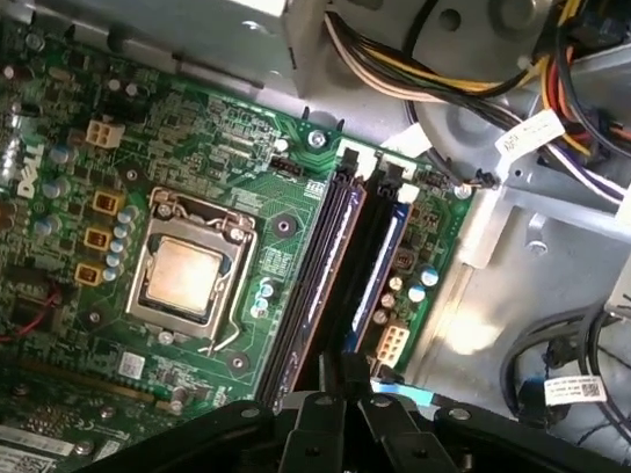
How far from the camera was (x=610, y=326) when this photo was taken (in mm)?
248

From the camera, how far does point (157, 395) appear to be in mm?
237

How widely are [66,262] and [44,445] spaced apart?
8.2 centimetres

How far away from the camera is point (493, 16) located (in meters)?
0.209

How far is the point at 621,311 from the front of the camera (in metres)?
0.183

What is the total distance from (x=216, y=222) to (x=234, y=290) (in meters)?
0.035

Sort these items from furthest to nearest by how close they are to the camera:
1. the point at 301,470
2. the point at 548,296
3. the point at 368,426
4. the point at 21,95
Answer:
1. the point at 548,296
2. the point at 21,95
3. the point at 368,426
4. the point at 301,470

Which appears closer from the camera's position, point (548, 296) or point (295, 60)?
point (295, 60)

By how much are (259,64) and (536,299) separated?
19.5cm

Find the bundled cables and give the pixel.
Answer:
[418, 73]

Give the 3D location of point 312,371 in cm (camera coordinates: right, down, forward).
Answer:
(-0.1, 6.4, 21.8)

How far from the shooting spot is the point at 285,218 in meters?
0.217

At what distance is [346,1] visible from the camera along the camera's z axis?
0.669 feet

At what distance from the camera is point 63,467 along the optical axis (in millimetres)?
177

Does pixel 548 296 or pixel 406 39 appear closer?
pixel 406 39

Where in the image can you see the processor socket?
(187, 277)

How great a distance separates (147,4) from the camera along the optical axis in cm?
9.4

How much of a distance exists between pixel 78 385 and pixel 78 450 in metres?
0.044

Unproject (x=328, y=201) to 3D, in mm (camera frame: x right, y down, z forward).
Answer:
(6, -16, 210)
